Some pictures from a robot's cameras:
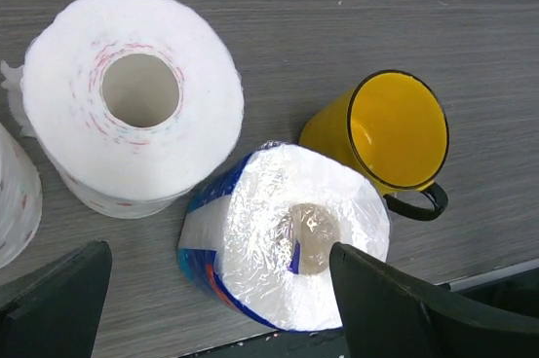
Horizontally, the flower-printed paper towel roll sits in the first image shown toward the left.
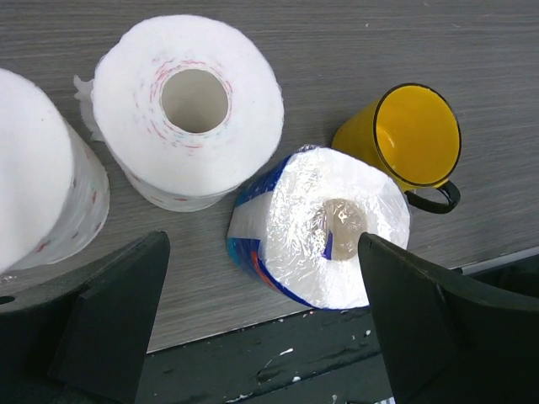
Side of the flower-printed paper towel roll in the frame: left.
